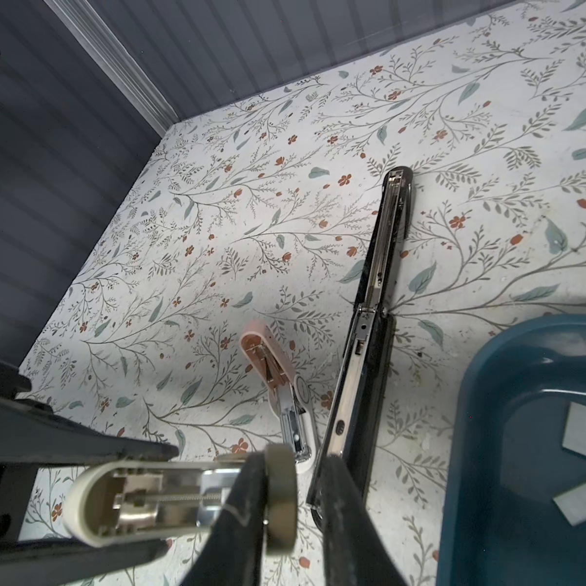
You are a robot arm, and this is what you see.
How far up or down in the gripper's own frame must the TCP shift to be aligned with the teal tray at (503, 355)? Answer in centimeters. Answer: 2.1 down
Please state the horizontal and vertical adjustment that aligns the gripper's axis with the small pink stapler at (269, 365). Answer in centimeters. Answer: 1.7 to the left, then 8.4 down
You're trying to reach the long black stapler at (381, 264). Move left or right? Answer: right
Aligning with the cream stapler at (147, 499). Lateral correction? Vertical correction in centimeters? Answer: 4.4 to the left, then 1.4 down
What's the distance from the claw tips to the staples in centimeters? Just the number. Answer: 18.3
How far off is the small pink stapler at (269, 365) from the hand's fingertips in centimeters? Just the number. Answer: 16.9
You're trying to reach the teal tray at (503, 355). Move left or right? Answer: right
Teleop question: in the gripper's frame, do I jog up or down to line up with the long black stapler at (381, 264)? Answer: down
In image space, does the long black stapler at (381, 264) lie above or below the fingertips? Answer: above
